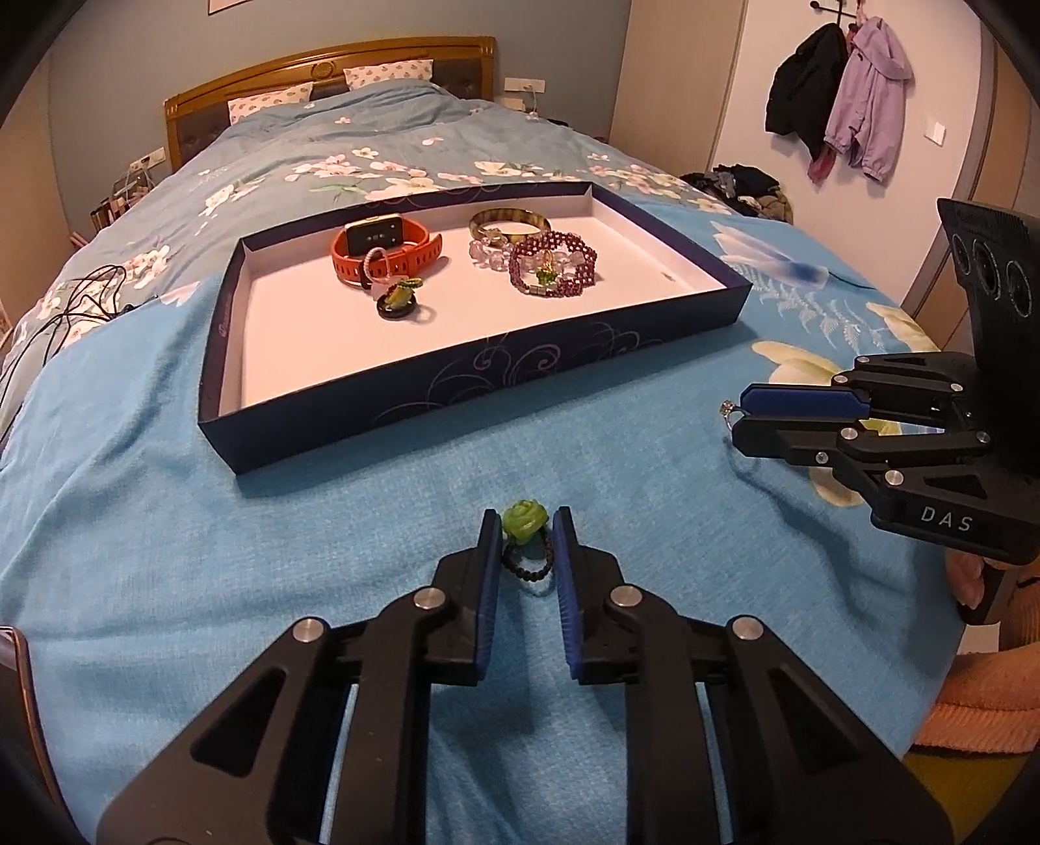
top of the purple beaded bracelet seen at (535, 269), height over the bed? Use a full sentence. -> The top of the purple beaded bracelet seen at (535, 269) is 1.7 cm above the bed.
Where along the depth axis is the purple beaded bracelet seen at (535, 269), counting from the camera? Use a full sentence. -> From where the picture was taken, the purple beaded bracelet seen at (535, 269) is about 24.4 cm away.
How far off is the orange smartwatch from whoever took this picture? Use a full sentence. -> The orange smartwatch sits 21.4 cm from the camera.
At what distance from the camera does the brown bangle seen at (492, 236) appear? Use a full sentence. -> Looking through the camera, the brown bangle seen at (492, 236) is about 25.0 cm away.
